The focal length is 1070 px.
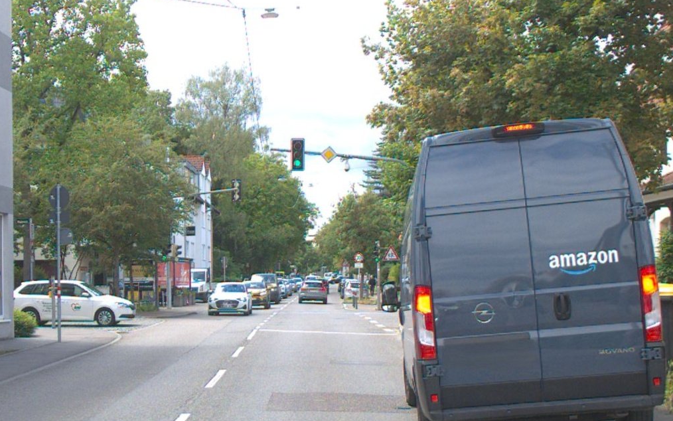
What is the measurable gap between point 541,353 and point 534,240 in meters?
0.88

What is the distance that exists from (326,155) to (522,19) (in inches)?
708

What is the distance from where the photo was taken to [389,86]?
22707mm

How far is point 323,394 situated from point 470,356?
6120mm

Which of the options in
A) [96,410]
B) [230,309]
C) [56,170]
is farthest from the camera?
[56,170]

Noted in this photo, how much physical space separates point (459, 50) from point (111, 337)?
13.2m

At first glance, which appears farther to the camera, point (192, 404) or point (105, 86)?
point (105, 86)

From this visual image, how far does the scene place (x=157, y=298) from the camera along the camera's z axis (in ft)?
184

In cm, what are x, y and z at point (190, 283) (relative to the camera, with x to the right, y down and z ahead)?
(-928, 440, 6733)

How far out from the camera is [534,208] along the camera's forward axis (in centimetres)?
898

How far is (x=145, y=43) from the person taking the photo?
56020 millimetres

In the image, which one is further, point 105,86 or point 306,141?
point 105,86

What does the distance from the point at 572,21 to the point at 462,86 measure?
7.12 feet

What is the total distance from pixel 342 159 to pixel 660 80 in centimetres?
1625

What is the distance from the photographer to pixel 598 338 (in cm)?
888

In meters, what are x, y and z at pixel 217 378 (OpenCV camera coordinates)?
(-1.90, 2.57, 17.01)

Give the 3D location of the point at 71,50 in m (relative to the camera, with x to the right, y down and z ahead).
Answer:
(-12.78, -7.35, 51.10)

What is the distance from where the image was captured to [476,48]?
1941 cm

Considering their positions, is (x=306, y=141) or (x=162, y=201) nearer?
(x=306, y=141)

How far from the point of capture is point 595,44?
2093 cm

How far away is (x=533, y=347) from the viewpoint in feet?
29.4

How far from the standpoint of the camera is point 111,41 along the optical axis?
172 ft

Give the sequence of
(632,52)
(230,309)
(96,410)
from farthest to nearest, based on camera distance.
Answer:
(230,309)
(632,52)
(96,410)
